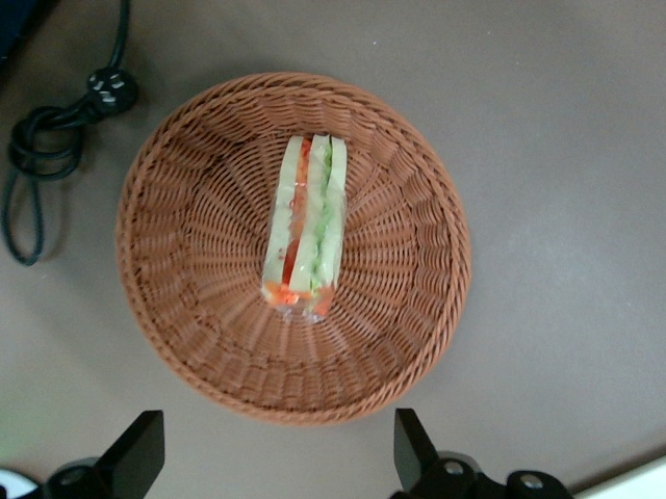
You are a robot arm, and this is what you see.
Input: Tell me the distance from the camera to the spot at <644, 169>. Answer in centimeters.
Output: 32.5
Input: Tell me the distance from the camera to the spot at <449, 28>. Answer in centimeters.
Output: 32.1
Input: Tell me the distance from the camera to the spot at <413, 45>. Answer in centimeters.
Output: 32.7
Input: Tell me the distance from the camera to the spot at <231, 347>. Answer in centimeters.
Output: 38.8
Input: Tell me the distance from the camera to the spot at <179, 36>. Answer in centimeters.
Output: 34.9
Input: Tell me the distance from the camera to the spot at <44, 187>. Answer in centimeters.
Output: 39.7
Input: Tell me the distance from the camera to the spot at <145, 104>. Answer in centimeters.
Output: 36.5
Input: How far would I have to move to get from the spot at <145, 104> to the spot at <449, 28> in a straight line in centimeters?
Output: 27.2
